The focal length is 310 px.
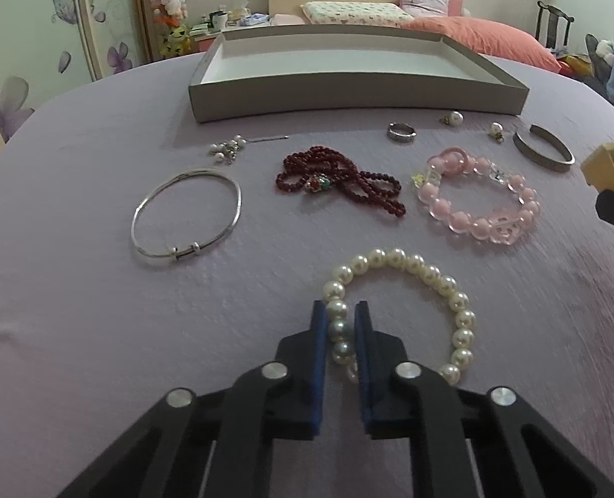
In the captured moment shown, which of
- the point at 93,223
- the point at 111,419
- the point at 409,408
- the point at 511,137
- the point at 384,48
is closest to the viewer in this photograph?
the point at 409,408

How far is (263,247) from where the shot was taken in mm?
154

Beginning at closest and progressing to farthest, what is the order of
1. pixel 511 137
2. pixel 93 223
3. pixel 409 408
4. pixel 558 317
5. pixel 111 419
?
pixel 409 408 → pixel 111 419 → pixel 558 317 → pixel 93 223 → pixel 511 137

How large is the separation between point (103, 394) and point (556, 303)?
23.1cm

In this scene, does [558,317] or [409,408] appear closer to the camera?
[409,408]

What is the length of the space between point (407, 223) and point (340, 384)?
0.093 metres

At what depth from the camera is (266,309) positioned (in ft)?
0.439

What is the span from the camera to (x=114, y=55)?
3.875 ft

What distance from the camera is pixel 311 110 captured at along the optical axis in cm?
23.9

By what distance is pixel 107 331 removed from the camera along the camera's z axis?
126mm

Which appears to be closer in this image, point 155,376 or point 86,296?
point 155,376

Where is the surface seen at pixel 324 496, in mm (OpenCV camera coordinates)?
(3, 90, 86)

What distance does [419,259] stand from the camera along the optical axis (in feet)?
0.465

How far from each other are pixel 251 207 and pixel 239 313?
65mm

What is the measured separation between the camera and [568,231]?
0.511 feet

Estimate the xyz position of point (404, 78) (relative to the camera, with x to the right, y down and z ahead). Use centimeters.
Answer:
(7.7, -14.0, 21.7)

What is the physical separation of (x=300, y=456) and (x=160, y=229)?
13.6cm

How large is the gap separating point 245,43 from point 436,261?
14.66 inches

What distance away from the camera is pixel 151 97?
0.282m

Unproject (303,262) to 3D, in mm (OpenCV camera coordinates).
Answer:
(-2, 7, 149)

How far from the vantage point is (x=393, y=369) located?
77mm

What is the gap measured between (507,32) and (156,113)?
151.2 centimetres

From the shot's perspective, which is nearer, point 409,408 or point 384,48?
point 409,408
